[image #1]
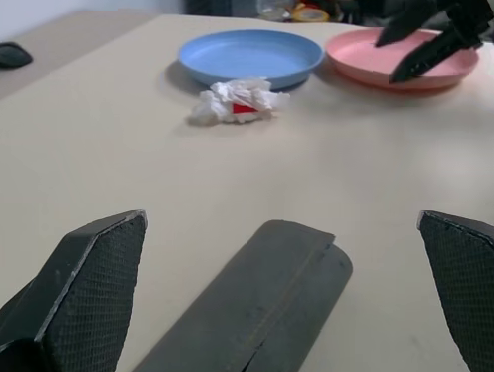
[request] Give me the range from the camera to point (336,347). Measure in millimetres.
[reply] 205
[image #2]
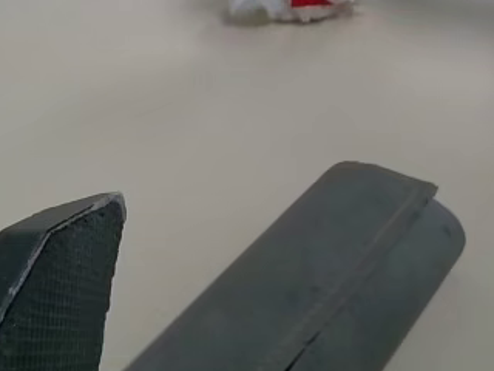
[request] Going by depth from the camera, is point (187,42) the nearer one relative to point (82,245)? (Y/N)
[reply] N
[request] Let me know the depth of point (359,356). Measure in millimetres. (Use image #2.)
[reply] 185
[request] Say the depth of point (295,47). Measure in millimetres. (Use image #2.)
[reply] 380
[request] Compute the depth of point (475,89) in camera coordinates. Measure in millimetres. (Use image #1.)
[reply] 464
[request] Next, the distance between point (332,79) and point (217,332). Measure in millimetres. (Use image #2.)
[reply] 207
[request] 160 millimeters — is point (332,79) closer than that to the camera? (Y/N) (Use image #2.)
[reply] N
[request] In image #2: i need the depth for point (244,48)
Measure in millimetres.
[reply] 383
